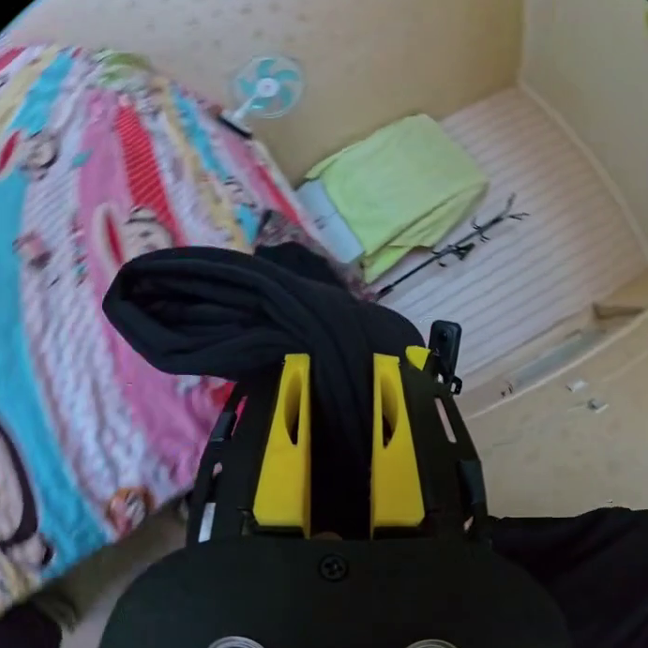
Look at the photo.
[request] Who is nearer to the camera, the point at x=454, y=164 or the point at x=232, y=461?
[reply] The point at x=232, y=461
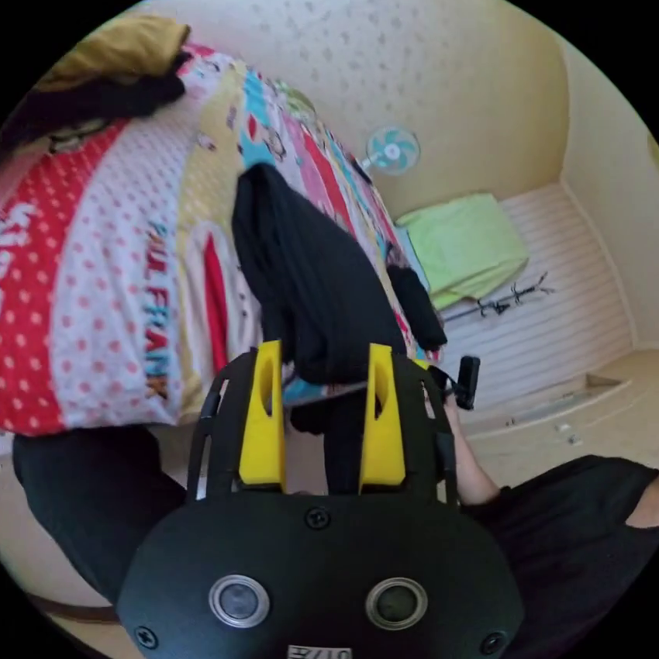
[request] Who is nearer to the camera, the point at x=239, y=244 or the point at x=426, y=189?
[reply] The point at x=239, y=244
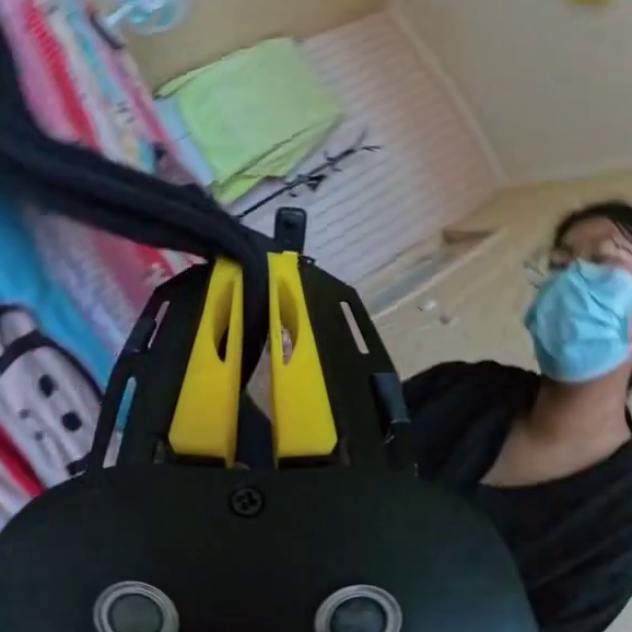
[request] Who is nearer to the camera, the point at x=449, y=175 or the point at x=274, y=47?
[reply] The point at x=274, y=47
